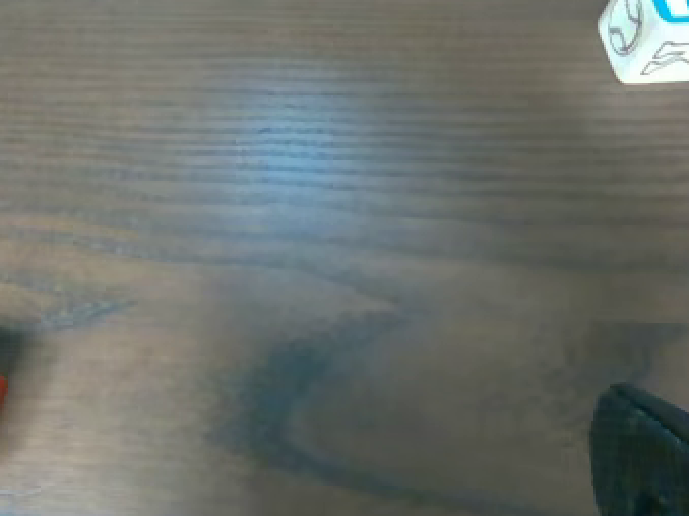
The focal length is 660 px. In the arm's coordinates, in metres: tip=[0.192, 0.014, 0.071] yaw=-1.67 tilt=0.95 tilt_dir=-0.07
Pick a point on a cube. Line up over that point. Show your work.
Cube: at (677, 19)
Spot straight below the gripper: (276, 497)
Offset right in the picture ≈ 0.124 m
Offset up in the picture ≈ 0.130 m
Picture right, in the arm's axes = (cos(yaw), sin(yaw)) = (cos(-1.67), sin(-1.67)) = (-0.099, -0.995)
Picture up, in the arm's axes = (-sin(yaw), cos(yaw)) = (0.995, -0.099)
Move = offset right × picture right + offset up × picture up = 0.124 × (-0.099, -0.995) + 0.130 × (0.995, -0.099) = (0.117, -0.136) m
New position = tip + move = (0.192, 0.014) + (0.117, -0.136) = (0.309, -0.122) m
Length of the move = √(0.117² + (-0.136)²) = 0.179 m
Lined up already (within 0.02 m)? 0.179 ≥ 0.02, so no
